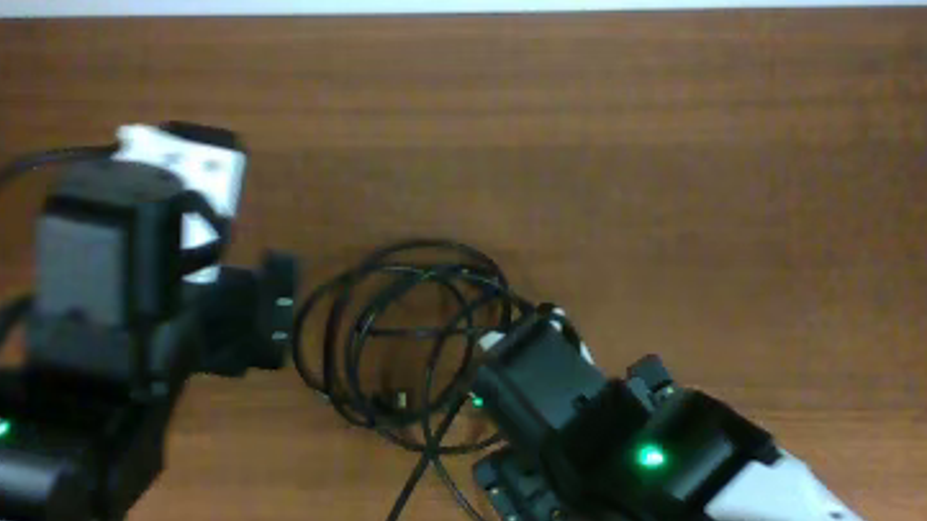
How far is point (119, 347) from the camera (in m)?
0.496
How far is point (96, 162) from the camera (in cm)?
52.4
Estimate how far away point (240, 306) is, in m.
0.625
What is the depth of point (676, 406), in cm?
54.7
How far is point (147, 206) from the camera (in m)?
0.491
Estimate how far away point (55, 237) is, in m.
0.480
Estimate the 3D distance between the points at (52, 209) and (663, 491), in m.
0.285
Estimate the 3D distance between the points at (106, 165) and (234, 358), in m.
0.147
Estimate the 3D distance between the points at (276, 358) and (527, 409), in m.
0.156
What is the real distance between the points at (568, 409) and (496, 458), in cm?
15.4
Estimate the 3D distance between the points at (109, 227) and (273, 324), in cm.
18.5
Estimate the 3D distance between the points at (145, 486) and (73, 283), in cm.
9.0
